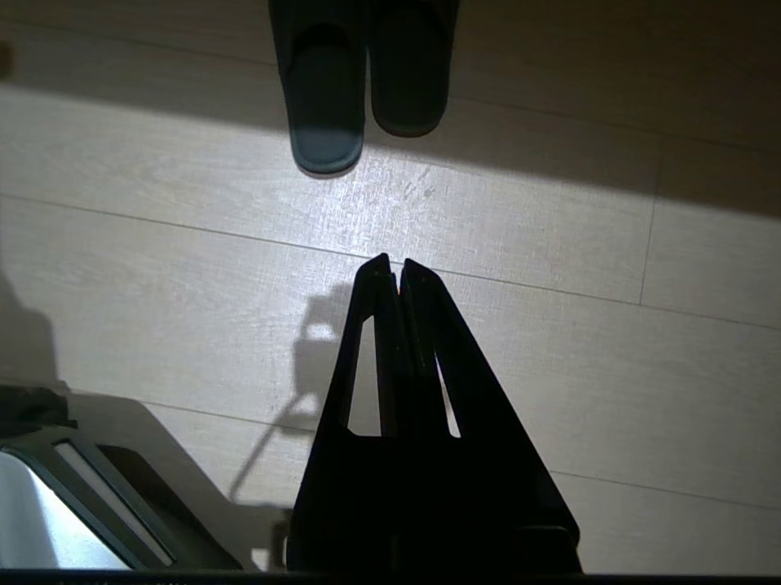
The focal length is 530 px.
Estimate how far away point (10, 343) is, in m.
0.57
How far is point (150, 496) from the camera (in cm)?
56.4
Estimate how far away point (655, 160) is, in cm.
58.6
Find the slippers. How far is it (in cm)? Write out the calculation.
Location: (325, 89)
Opposite edges: (282, 87), (449, 87)
Size in the image = 449 − 282 = 167 px
True size ≈ 18.1 cm
Depth = focal length × true size / size in the image = 530 × 18.1 / 167 = 57.4 cm
